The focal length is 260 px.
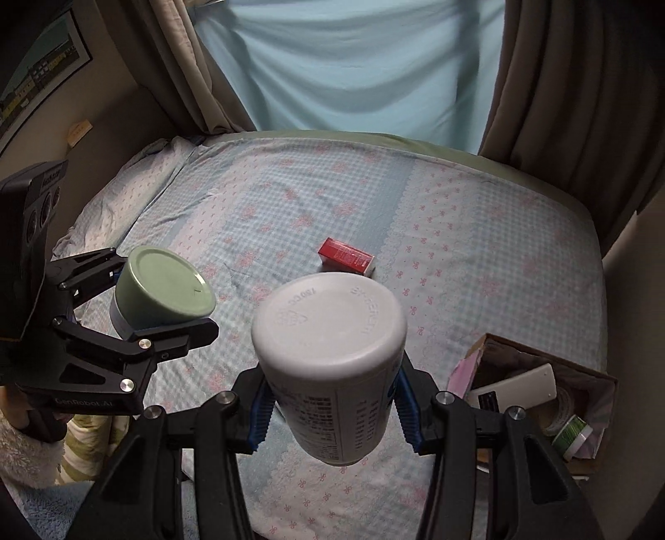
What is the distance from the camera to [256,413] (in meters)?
0.075

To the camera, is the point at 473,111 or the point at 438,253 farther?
the point at 473,111

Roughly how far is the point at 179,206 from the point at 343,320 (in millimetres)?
902

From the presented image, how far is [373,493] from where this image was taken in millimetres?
306

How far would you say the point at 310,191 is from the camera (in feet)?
2.061

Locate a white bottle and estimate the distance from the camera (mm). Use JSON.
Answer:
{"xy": [333, 374], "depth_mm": 67}

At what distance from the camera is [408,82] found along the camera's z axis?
25.80 inches

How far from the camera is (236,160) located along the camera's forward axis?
78.0 cm

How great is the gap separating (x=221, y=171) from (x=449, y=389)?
913 millimetres

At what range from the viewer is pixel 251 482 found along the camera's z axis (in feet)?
1.113

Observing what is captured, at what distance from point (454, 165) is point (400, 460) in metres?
0.678

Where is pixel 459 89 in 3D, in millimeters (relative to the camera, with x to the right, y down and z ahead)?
(428, -662, 594)

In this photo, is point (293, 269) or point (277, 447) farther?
point (293, 269)

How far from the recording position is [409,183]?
579mm

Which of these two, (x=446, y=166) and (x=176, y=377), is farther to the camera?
(x=446, y=166)

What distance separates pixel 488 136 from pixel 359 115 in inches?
20.87

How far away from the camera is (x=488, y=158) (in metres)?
0.616

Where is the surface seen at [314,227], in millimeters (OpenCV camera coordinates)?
(-44, -131, 572)

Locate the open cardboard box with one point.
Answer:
(587,391)
